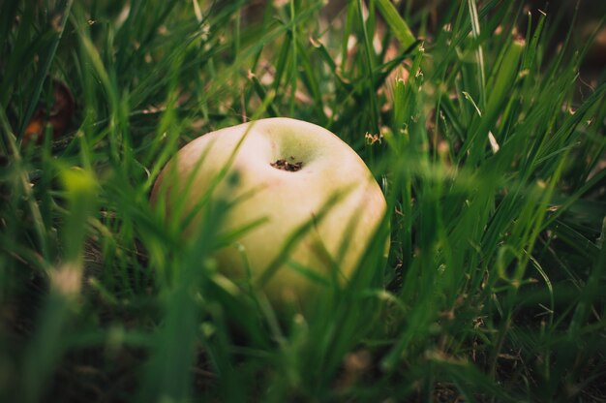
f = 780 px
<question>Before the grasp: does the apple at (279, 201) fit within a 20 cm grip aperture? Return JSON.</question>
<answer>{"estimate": true}</answer>
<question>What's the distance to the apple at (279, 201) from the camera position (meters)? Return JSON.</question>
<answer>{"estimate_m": 0.247}</answer>
